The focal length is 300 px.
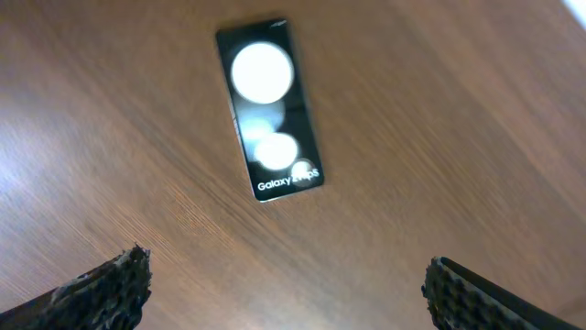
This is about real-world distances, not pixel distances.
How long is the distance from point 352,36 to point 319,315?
28.3cm

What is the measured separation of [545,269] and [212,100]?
40.4 cm

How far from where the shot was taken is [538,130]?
0.32m

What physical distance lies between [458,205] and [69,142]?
0.39m

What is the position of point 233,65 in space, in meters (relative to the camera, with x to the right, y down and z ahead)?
(-0.056, -0.094, 0.279)

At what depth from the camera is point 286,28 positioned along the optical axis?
283 millimetres

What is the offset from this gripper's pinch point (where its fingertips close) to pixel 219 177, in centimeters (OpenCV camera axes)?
(-7.0, -2.2, 18.9)

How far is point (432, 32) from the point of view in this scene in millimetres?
303

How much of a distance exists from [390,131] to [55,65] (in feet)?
1.05

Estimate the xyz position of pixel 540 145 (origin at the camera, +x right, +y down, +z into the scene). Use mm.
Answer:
(271, -22, 323)

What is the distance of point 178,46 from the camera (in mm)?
275

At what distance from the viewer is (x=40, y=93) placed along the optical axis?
0.26 m

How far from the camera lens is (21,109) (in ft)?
0.86

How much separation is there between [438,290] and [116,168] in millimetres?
279

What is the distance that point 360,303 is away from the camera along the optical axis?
0.31 m

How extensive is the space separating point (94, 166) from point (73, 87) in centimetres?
7.3

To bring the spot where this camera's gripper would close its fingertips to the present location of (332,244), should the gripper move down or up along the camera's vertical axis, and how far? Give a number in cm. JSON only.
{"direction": "down", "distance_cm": 4.6}

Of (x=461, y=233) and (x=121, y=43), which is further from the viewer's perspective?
(x=461, y=233)

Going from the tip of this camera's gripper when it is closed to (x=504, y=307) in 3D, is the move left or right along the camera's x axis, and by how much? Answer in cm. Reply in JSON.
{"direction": "right", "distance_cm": 4.8}

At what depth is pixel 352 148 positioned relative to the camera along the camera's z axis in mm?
299

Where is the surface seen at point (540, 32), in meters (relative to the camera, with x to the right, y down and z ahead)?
(0.266, -0.143, 0.317)

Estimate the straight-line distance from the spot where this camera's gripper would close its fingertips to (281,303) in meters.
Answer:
0.23

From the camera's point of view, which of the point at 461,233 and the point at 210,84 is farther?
the point at 461,233

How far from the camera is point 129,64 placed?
10.66 inches
